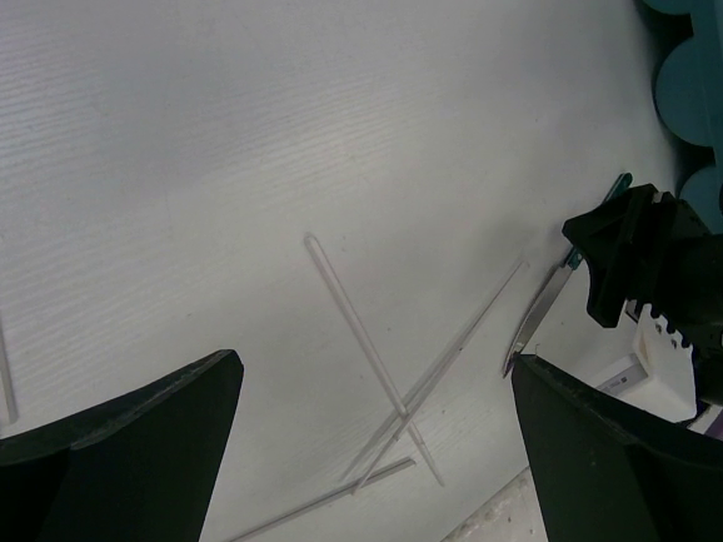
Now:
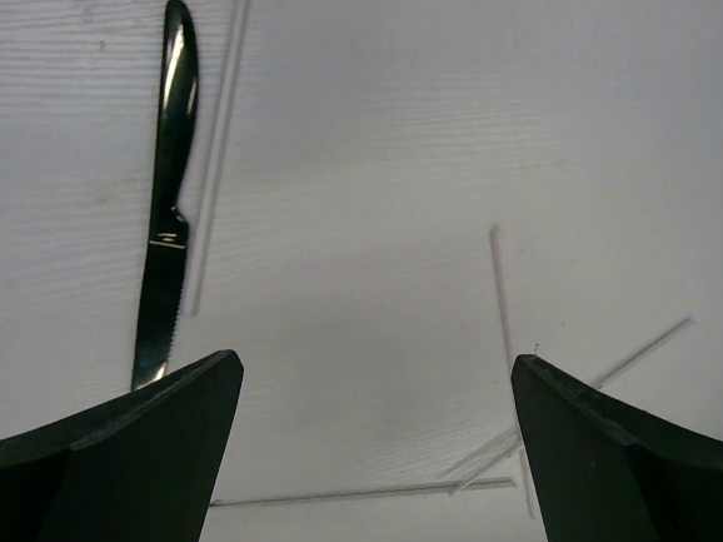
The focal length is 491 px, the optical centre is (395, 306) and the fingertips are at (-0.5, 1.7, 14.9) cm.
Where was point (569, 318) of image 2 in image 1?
[410, 295]
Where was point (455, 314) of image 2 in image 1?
[298, 328]
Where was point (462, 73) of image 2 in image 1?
[220, 102]
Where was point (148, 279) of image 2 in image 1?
out of view
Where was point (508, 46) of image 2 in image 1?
[259, 65]
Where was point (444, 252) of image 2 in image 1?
[265, 273]
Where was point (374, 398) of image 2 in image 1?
[245, 433]
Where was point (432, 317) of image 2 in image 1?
[275, 338]
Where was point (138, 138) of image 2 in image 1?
out of view
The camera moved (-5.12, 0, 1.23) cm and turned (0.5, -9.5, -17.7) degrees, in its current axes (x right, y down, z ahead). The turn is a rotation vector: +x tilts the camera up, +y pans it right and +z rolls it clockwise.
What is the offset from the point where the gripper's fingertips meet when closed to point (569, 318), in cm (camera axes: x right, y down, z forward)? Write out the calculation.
Same point in image 1: (410, 295)
Lens distortion: small
With the camera's turn undone = (410, 295) rotated by (-0.5, 9.5, 17.7) degrees = (493, 317)
Shift in x = 493 − 569 = -76 px
Pixels from centre = 493 − 395 = 98 px
Depth = (focal length × move right − pixels from centre × move ahead) ÷ shift = (491 × (-5.12) − 98 × 1.23) ÷ (-76) = (-2513.92 − 120.54) ÷ (-76) = -2634.46 ÷ (-76) = 34.7 cm
Right of the camera = (x − centre x) × depth ÷ focal length = (569 − 395) × 34.7 ÷ 491 = 12.3 cm
Down from the camera = (y − centre y) × depth ÷ focal length = (318 − 306) × 34.7 ÷ 491 = 0.8 cm
From the fingertips = (right, down, depth) − fingertips = (12.3, 0.8, 34.7) − (-0.5, 1.7, 14.9) = (12.8, -0.9, 19.8) cm
Would closing now pinch that exact spot? no
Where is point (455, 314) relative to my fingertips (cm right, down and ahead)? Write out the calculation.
Same point in image 1: (298, 328)
Lens distortion: small
With the camera's turn undone = (298, 328) rotated by (-0.5, 9.5, 17.7) degrees = (377, 314)
Shift in x = 377 − 455 = -78 px
Pixels from centre = 377 − 395 = -18 px
Depth = (focal length × move right − pixels from centre × move ahead) ÷ shift = (491 × (-5.12) − (-18) × 1.23) ÷ (-78) = (-2513.92 − (-22.14)) ÷ (-78) = -2491.78 ÷ (-78) = 31.9 cm
Right of the camera = (x − centre x) × depth ÷ focal length = (455 − 395) × 31.9 ÷ 491 = 3.9 cm
Down from the camera = (y − centre y) × depth ÷ focal length = (314 − 306) × 31.9 ÷ 491 = 0.5 cm
From the fingertips = (right, down, depth) − fingertips = (3.9, 0.5, 31.9) − (-0.5, 1.7, 14.9) = (4.4, -1.2, 17.0) cm
Would closing now pinch that exact spot? no
